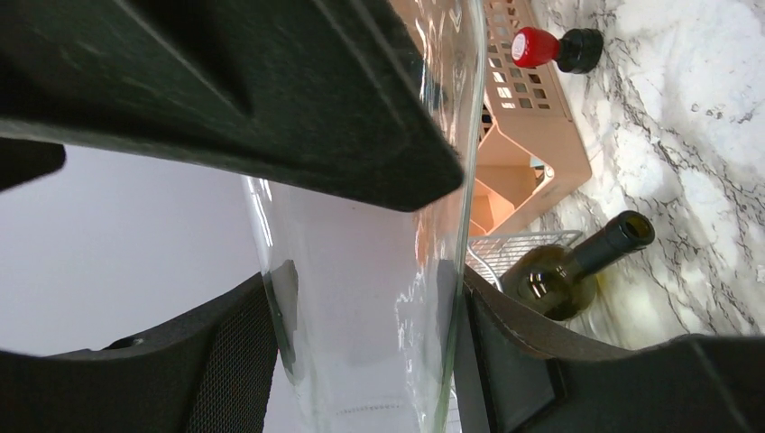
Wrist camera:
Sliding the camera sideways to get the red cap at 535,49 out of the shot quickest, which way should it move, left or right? left
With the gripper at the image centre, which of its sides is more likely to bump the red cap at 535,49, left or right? right
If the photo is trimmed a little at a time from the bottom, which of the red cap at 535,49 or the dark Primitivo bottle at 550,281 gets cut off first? the dark Primitivo bottle
